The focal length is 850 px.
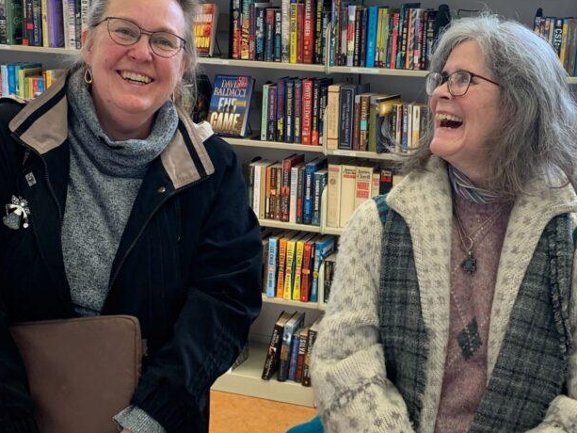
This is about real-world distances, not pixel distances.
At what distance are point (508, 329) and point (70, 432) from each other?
30.0 inches

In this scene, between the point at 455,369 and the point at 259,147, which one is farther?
the point at 259,147

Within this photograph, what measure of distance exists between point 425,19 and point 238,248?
6.68 feet

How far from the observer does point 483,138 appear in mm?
1445

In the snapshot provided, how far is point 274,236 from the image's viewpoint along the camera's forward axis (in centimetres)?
382

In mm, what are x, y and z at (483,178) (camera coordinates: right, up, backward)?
(341, 67, -1467)

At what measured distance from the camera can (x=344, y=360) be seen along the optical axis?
1406mm

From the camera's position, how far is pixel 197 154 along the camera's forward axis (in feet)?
5.24

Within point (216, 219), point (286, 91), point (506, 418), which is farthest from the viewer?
point (286, 91)

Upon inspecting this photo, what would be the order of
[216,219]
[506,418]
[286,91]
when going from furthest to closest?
[286,91] > [216,219] > [506,418]

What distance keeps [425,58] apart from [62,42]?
1694 mm

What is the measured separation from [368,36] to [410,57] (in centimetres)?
20

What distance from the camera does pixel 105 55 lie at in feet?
5.07

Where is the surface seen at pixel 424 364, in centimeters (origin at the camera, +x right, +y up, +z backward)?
(22, -25, -139)

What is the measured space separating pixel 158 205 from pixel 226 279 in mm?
183

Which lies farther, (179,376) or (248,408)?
(248,408)

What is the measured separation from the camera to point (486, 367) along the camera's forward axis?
1.38 m

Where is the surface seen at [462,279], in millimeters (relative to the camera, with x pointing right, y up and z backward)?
(296, -106, -1421)

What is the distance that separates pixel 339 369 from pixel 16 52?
3.46 metres

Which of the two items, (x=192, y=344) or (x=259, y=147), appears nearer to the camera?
(x=192, y=344)

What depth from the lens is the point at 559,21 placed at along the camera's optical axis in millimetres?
3156

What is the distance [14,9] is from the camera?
3984mm

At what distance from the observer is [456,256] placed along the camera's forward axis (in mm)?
1438
